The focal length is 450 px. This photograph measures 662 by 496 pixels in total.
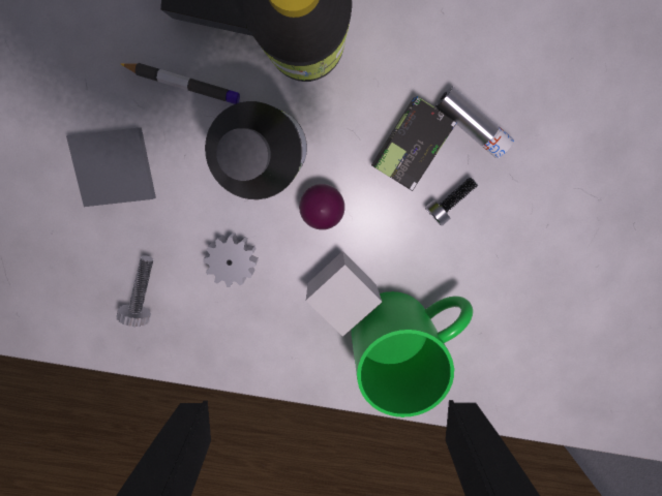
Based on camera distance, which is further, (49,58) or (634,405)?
(634,405)

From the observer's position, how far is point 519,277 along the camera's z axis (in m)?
0.430

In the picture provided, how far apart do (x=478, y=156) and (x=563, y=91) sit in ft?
0.289

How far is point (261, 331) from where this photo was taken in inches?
17.34

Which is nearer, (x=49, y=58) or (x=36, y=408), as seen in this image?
(x=49, y=58)

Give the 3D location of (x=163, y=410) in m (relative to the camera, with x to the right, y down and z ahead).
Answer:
(-0.323, 0.315, 0.872)

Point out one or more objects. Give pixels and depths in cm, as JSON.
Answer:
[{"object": "mug", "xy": [405, 360], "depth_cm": 44.6}, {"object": "box", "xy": [414, 143], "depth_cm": 37.7}, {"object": "gear", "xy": [231, 259], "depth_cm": 40.3}, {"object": "bolt", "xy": [450, 202], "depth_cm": 39.5}, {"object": "bottle", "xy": [253, 151], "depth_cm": 26.2}, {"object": "ball", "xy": [322, 207], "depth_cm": 37.1}]

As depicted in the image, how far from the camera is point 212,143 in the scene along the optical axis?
11.50 inches

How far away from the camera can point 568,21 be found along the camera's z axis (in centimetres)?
37.4

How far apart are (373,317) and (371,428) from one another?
64.2 centimetres

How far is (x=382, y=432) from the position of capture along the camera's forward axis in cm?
93.7

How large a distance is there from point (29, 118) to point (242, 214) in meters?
0.198

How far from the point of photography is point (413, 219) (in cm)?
41.5

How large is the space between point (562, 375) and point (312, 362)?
25.3 centimetres

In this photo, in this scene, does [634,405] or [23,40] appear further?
[634,405]

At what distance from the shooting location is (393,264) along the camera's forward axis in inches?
16.73

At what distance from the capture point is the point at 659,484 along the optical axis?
4.615 ft

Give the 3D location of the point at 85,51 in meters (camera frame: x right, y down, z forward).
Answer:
(-0.205, -0.164, 0.375)
